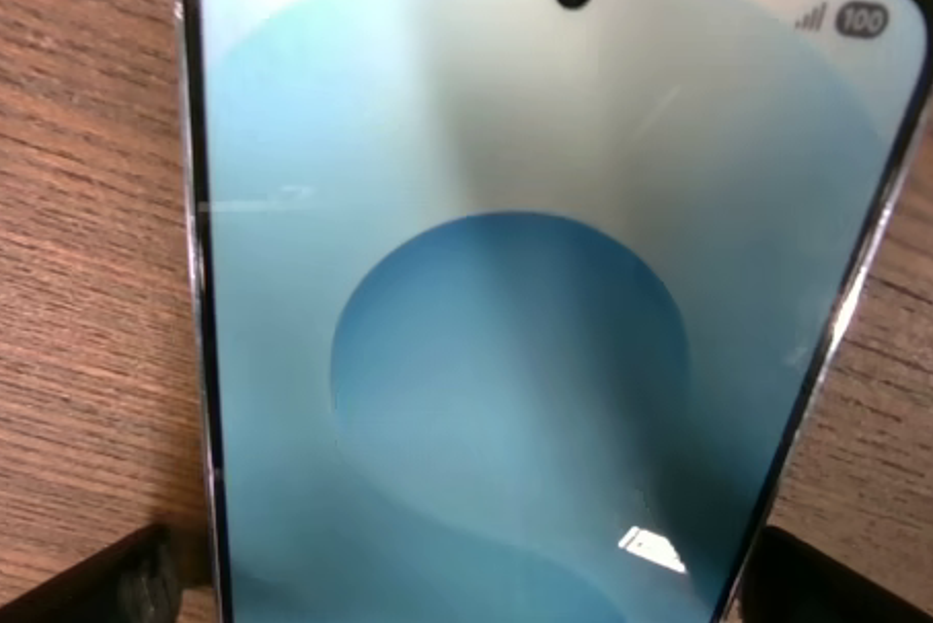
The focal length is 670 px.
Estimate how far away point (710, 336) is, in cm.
7.8
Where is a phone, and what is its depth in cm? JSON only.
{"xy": [545, 155], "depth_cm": 6.9}
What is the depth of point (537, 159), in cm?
6.9
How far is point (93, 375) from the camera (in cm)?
8.4
